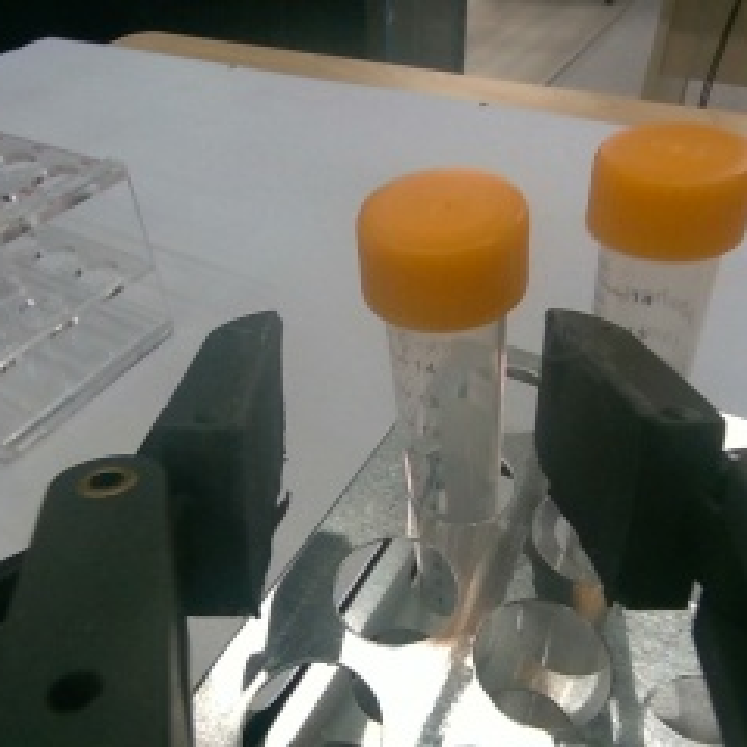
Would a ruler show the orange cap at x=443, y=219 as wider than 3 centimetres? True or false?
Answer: False
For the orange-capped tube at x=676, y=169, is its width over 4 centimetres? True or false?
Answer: False
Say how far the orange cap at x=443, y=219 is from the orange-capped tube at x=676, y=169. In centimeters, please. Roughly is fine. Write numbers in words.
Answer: Three centimetres
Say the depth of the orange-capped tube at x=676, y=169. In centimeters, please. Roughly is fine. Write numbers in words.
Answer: Nine centimetres
